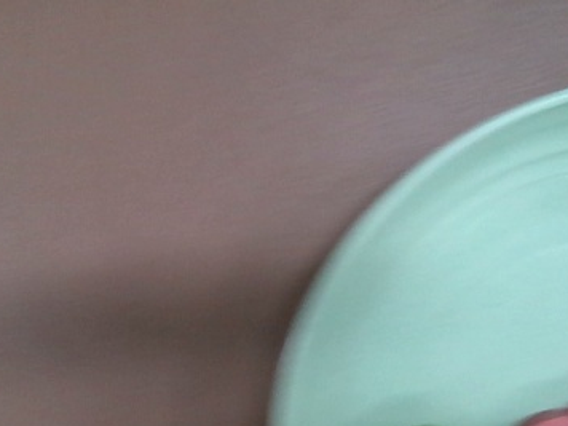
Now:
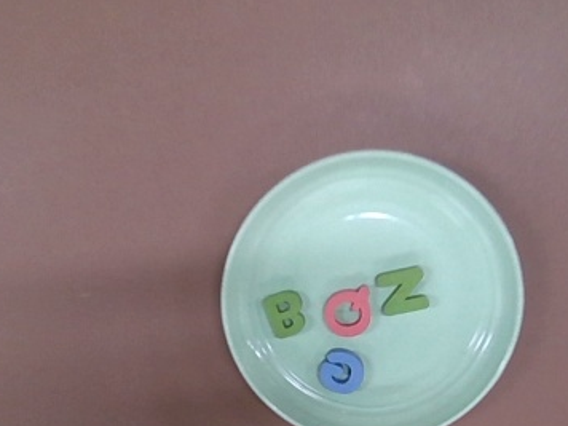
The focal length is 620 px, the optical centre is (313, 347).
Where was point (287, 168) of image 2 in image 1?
[395, 155]
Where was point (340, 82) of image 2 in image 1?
out of view
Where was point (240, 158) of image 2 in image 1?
[283, 145]
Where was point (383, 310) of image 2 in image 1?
out of view
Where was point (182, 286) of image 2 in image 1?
out of view
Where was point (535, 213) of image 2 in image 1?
out of view
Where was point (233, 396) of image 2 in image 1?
out of view
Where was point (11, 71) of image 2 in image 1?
out of view
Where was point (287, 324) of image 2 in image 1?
out of view
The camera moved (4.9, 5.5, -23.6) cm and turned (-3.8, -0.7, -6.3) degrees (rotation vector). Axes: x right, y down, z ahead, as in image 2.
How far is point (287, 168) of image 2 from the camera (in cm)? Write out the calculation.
Same point in image 1: (395, 155)
Lens distortion: small
Corrected for the turn = (395, 155) rotated by (3.8, 0.7, 6.3) degrees = (428, 120)
Disparity in x = 428 - 287 = 141 px
Pixels from centre = 428 - 313 = 115 px
Depth = (focal length · move right - pixels from centre · move ahead) / disparity = (620 · 4.9 - 115 · (-23.6)) / 141 = (3038 - (-2714)) / 141 = 5752 / 141 = 40.8 cm
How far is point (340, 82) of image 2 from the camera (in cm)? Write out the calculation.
Same point in image 1: out of view, so can't triangulate
Depth ≈ 39.3 cm
